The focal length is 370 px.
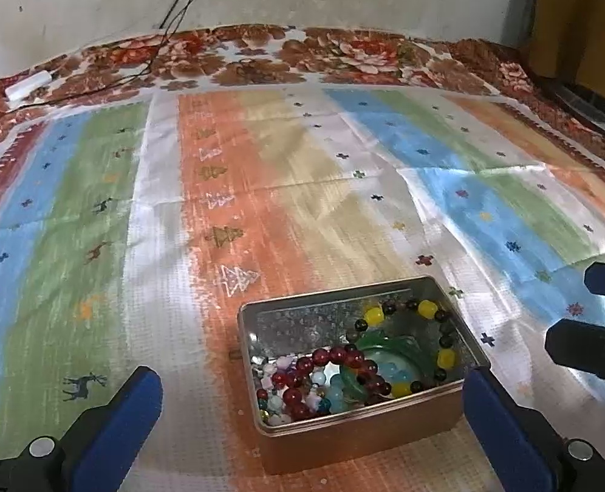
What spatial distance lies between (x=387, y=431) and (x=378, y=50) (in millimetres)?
1080

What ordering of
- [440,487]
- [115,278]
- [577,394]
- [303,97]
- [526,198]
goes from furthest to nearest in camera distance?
[303,97] > [526,198] > [115,278] > [577,394] > [440,487]

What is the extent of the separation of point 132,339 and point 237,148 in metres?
0.351

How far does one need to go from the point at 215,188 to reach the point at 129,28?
0.842m

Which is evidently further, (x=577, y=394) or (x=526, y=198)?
(x=526, y=198)

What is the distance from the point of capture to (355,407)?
0.789ft

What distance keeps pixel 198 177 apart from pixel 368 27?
960 millimetres

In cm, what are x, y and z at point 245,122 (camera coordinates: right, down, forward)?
(-9.9, -21.5, 62.2)

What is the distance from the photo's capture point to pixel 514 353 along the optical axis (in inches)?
10.81

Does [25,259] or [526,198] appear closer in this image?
[25,259]

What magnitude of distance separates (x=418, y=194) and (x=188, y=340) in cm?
34.2

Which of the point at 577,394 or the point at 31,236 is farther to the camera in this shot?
the point at 31,236

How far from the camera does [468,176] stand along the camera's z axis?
0.535 meters

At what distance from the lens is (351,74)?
0.917 metres

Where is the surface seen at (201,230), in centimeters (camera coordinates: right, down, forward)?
(-10.8, -1.8, 39.3)

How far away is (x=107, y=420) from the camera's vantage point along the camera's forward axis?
7.7 cm

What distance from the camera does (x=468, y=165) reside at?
0.564 meters

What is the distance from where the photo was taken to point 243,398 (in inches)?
9.77

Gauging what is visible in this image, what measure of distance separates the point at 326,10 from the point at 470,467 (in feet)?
4.016

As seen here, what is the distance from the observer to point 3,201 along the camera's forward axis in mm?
416

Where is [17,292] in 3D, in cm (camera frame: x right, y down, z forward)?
(-29.1, 4.2, 29.7)

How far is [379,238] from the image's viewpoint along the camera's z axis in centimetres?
40.3

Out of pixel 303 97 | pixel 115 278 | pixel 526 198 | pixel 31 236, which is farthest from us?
pixel 303 97
